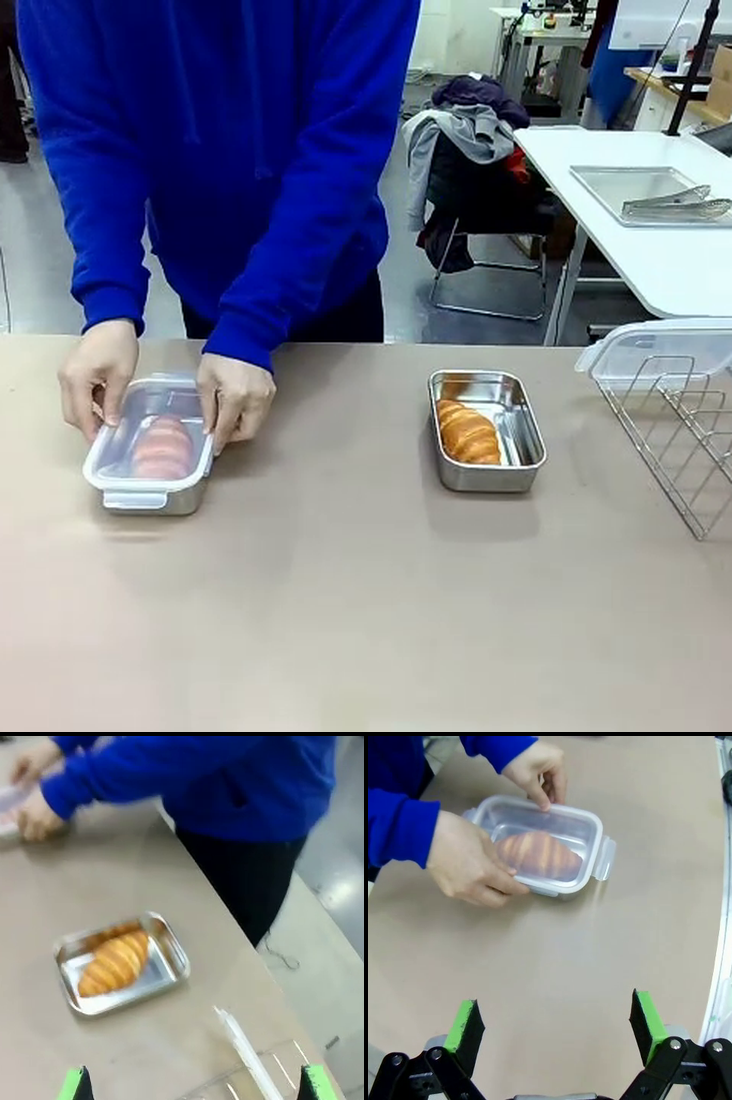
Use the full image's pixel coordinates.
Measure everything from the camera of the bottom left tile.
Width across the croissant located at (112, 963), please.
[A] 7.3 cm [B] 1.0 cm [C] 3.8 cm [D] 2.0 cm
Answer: A
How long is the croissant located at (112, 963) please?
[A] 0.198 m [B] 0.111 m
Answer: B
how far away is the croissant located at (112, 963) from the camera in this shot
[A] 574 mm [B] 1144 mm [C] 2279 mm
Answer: A
